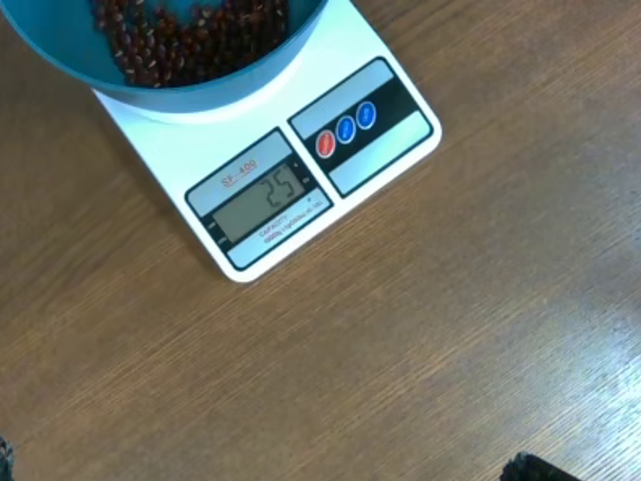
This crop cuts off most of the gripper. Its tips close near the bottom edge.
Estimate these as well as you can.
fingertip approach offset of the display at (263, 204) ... 8.7 inches
